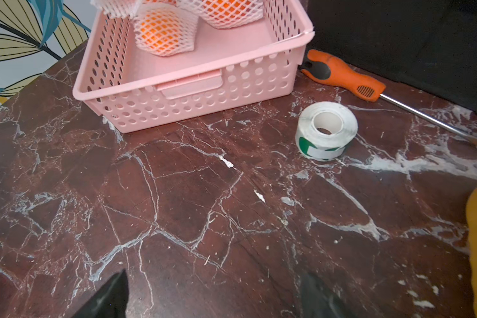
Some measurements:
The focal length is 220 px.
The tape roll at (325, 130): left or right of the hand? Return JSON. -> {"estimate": "right"}
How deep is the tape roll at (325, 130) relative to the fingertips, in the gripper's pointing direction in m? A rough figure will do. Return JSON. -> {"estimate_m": 0.15}
